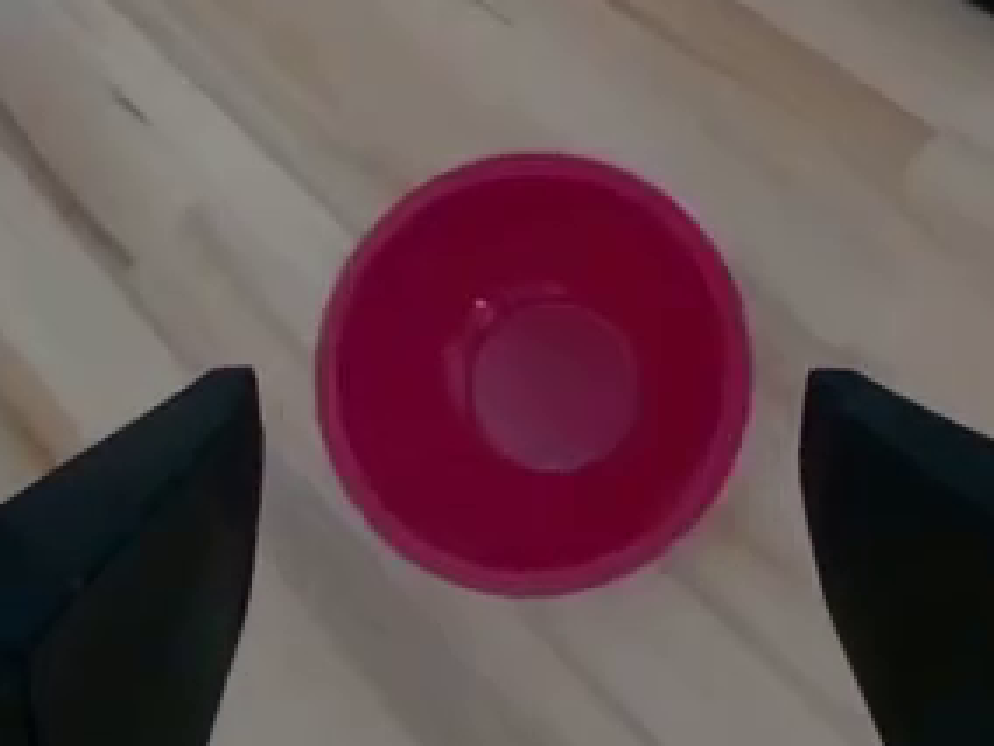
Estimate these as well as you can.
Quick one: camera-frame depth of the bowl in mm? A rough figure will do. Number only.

346

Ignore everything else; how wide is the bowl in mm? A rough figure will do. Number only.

112

